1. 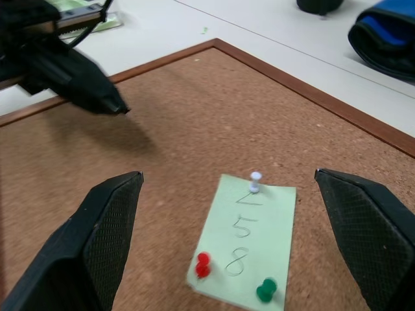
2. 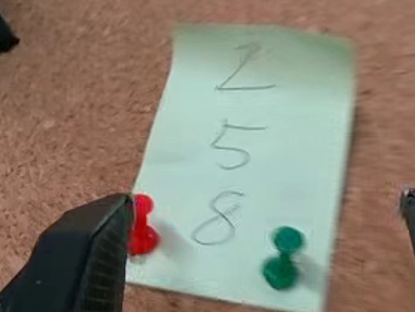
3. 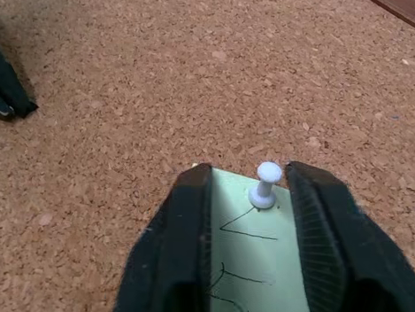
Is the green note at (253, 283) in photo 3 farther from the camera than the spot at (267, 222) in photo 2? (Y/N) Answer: N
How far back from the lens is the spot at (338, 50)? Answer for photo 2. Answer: Approx. 174 mm
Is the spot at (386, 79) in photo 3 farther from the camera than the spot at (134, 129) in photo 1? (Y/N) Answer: N
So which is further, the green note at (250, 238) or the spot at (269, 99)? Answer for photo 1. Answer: The spot at (269, 99)
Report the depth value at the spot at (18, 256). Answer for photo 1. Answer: Approx. 152 mm
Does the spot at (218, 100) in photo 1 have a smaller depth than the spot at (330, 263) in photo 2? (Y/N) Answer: N
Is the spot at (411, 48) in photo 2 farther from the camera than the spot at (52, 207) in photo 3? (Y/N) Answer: Y
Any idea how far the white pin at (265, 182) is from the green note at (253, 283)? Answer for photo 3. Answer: Approx. 25 mm
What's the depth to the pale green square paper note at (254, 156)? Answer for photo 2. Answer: Approx. 150 mm
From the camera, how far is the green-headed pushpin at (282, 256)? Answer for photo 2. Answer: Approx. 124 mm
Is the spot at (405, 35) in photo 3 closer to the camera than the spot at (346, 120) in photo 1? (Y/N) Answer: Y
